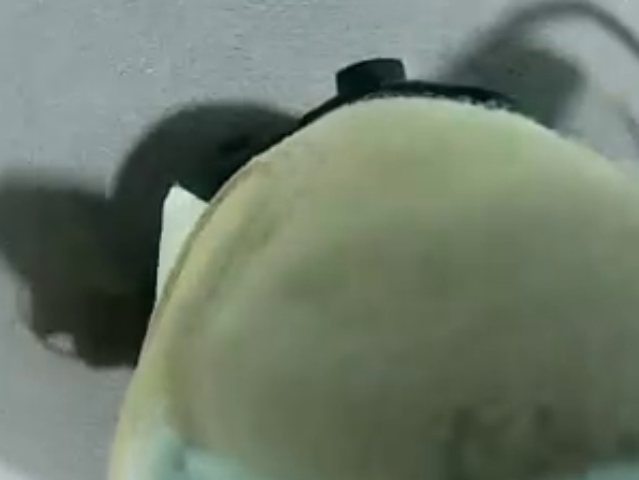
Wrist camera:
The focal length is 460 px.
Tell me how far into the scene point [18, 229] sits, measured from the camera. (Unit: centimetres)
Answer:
11.4cm
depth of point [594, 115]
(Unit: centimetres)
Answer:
13.3cm
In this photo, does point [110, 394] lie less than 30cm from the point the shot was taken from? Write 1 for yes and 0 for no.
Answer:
1
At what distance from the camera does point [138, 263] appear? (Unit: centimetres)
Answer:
12.1cm
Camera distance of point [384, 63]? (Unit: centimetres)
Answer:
12.5cm
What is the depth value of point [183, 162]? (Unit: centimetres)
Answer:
11.9cm
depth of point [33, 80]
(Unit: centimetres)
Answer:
11.0cm
